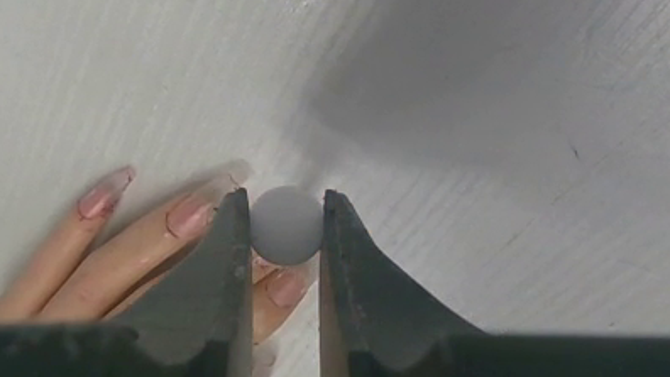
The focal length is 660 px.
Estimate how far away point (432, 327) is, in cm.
7.7
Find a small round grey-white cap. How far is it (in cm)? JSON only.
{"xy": [285, 215], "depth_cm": 13.0}
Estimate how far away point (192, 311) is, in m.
0.083
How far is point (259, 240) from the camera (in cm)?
12.9
